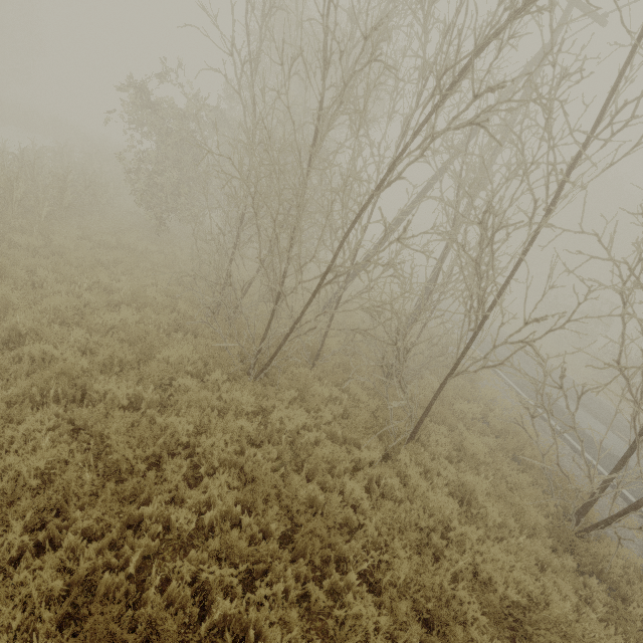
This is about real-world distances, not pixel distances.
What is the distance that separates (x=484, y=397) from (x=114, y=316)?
10.9 metres

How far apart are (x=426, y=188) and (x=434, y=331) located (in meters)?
7.17

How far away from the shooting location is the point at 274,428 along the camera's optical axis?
241 inches

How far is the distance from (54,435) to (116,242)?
8.72m

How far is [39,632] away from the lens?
2.74 m

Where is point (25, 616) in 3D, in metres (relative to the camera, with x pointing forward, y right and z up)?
(2.88, -2.65, -2.64)

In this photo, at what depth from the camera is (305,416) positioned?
6.55 m

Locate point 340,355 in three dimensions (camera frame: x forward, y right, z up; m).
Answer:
(10.01, 0.58, -1.05)

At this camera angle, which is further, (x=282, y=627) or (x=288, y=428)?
(x=288, y=428)

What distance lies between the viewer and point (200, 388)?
21.2 feet

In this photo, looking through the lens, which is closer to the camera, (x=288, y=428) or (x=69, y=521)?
(x=69, y=521)

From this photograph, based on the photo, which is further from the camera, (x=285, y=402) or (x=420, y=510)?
(x=285, y=402)

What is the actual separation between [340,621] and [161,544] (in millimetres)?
2332

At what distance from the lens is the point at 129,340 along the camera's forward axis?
6.89 metres

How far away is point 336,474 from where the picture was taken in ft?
19.1

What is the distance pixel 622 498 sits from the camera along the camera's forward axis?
8.67m

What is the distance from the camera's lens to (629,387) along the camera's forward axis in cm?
566

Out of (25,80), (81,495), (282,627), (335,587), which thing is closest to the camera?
(282,627)

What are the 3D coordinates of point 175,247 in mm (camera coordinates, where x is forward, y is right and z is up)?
(12406, -5641, 2850)

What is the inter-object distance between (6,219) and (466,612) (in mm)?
14223

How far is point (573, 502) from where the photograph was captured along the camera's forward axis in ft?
17.9

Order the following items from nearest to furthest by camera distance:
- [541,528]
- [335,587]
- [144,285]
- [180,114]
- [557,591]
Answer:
[335,587], [557,591], [541,528], [144,285], [180,114]
